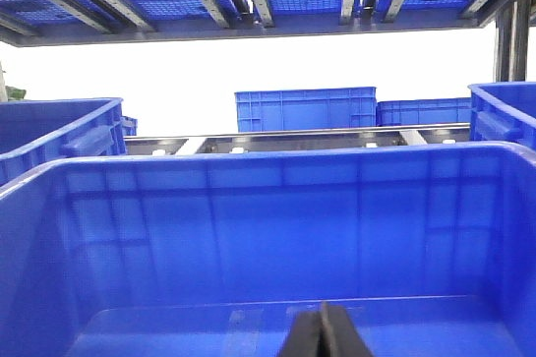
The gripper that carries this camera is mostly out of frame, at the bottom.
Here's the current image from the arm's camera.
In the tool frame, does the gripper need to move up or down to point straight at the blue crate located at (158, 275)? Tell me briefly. Shift down.
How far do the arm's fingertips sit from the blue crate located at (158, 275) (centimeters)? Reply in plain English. Straight-line range from the fingertips to the blue crate located at (158, 275): 40.3 cm.
